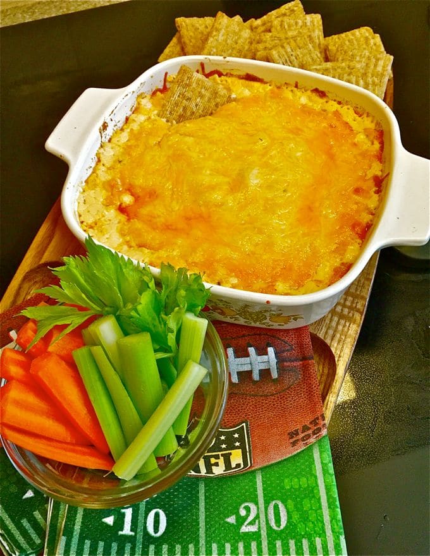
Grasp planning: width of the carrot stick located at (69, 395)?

1.6 cm

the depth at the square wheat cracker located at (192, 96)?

46.1 cm

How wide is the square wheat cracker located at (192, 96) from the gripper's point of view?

4.4 cm

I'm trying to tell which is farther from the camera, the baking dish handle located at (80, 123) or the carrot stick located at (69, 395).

The baking dish handle

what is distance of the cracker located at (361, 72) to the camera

46.9 cm

